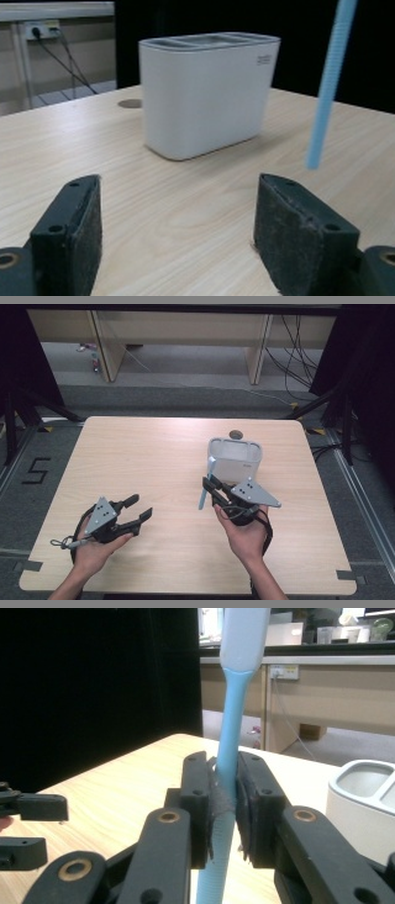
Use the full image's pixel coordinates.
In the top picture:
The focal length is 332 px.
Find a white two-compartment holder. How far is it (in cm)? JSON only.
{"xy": [208, 90], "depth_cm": 32.1}
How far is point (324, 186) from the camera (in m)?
0.311
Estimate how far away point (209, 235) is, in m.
0.247
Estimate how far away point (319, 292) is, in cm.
7.2
